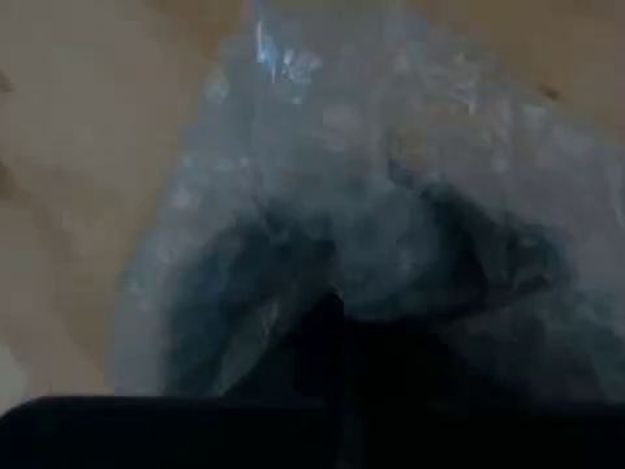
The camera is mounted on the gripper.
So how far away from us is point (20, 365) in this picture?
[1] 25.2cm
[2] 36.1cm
1
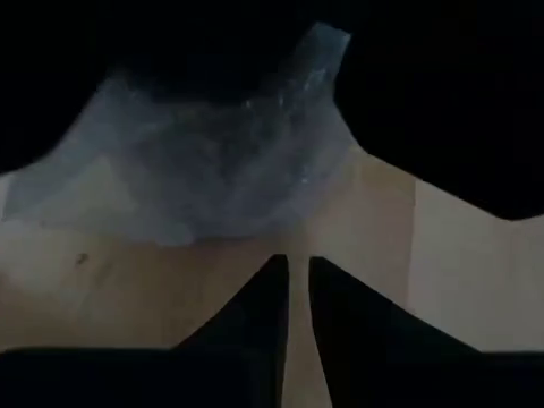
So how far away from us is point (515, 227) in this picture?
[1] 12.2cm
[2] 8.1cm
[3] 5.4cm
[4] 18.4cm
4
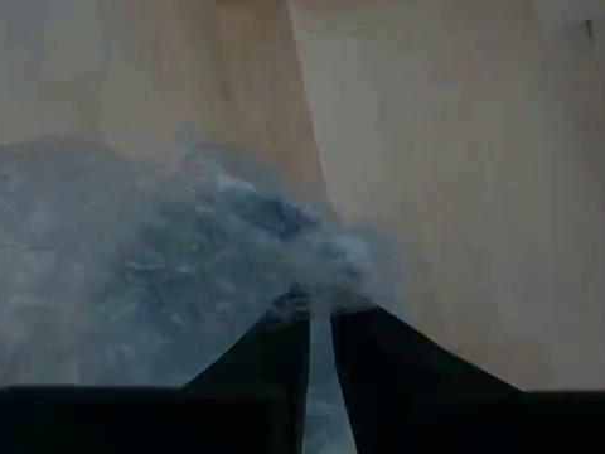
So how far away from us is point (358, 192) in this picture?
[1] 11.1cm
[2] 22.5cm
2
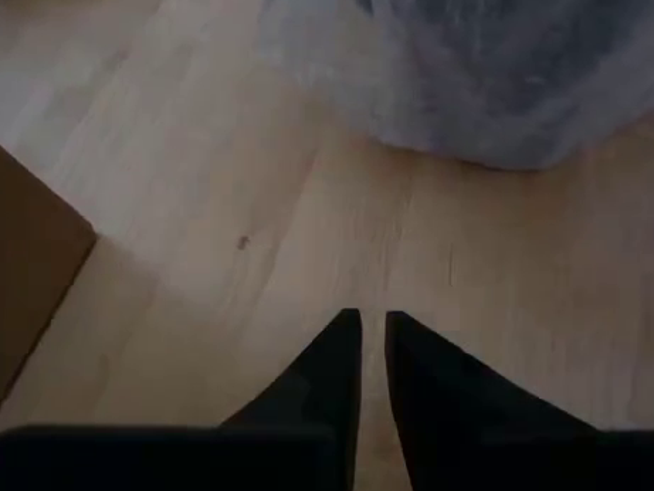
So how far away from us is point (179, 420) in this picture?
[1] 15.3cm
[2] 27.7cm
1
